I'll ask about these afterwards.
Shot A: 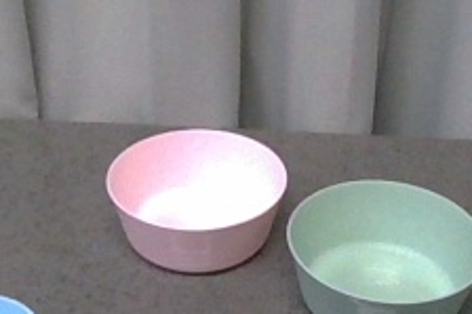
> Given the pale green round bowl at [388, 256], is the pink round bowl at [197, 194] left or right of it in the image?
left
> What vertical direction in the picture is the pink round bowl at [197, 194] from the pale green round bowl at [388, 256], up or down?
up
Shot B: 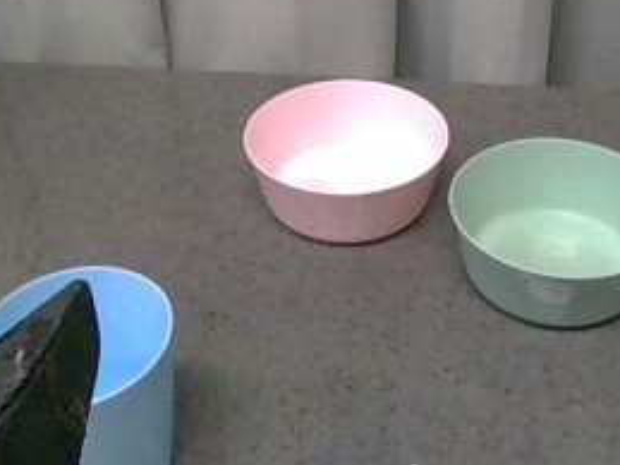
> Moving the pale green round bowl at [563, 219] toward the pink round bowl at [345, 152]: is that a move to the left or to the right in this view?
left
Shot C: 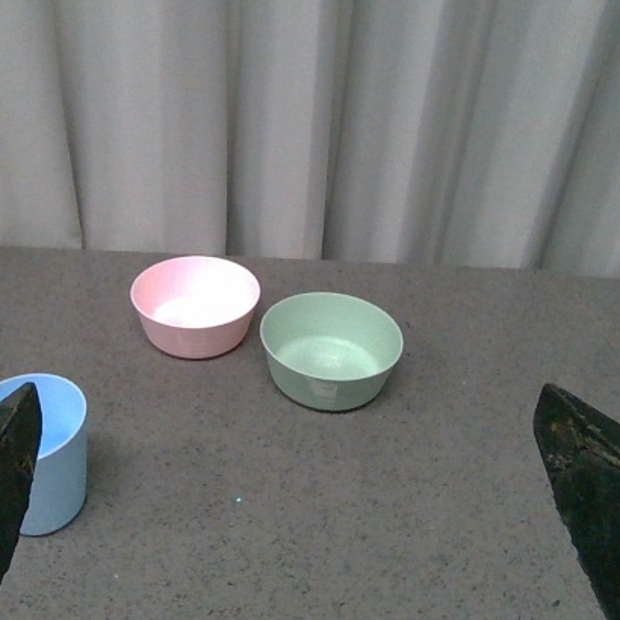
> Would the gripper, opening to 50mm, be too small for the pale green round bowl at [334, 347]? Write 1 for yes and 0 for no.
1
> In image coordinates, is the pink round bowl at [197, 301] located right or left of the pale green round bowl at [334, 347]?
left
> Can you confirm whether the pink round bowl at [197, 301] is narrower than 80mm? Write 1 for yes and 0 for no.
0
